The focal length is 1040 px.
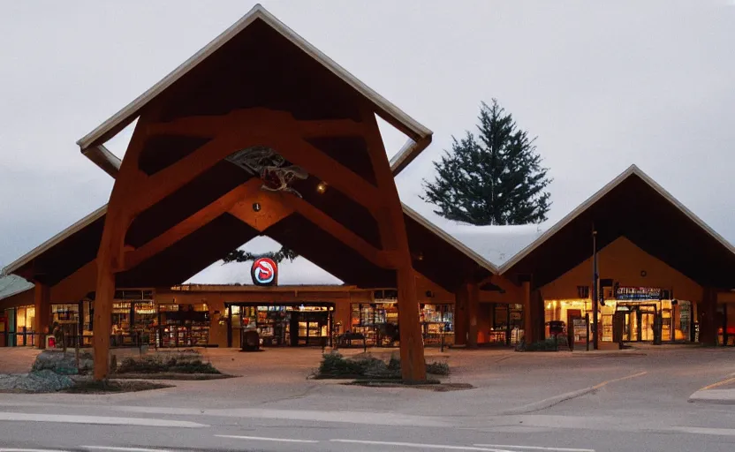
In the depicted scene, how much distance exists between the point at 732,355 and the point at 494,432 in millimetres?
23952

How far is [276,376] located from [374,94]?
870 centimetres

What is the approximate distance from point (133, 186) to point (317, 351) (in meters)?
20.6

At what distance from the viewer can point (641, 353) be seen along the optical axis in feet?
124

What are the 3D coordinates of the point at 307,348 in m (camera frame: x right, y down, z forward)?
(-2.73, 5.60, 47.38)

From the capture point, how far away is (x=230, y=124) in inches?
973

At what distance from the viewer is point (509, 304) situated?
162 feet

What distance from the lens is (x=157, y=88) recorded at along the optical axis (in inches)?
908

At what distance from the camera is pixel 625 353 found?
38.0 meters

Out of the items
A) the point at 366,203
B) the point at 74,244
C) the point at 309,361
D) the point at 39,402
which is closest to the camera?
the point at 39,402

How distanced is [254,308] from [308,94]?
2399 cm

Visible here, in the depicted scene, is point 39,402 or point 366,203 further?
point 366,203

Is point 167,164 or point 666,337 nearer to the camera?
point 167,164

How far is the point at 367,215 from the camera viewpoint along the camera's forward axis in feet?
131

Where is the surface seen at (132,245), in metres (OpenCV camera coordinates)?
(-9.17, 0.78, 40.50)

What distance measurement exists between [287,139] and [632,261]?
25644 mm

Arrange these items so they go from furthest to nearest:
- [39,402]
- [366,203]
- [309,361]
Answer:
[309,361] → [366,203] → [39,402]

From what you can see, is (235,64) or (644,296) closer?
(235,64)

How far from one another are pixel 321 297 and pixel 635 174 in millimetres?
15850

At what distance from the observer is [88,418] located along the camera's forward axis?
1631 centimetres

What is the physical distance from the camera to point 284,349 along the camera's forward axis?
153ft

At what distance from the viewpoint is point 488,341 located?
49.4 metres

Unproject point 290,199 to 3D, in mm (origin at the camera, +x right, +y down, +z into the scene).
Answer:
(-2358, -795, 31594)
